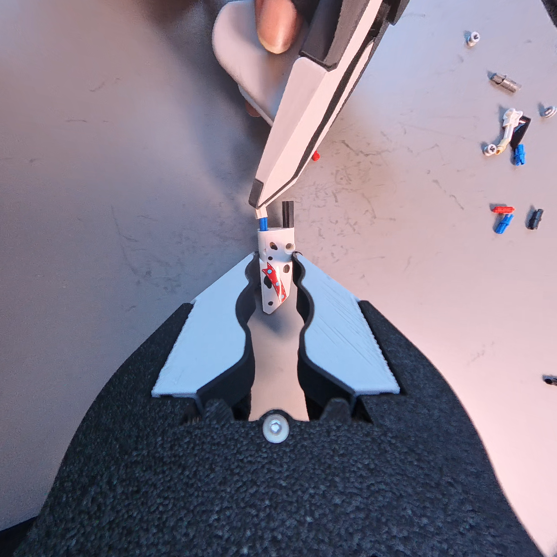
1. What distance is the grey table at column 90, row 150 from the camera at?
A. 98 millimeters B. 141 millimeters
B
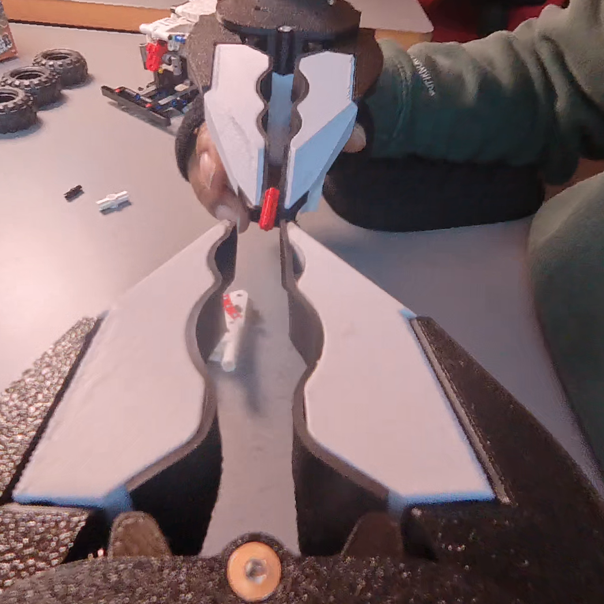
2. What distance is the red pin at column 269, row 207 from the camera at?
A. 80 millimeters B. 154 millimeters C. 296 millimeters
B
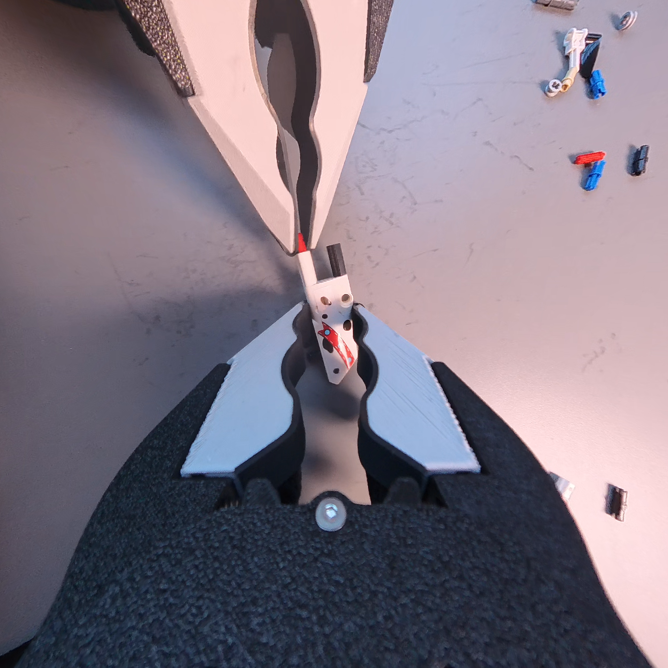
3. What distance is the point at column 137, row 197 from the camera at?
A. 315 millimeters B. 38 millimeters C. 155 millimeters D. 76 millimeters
C
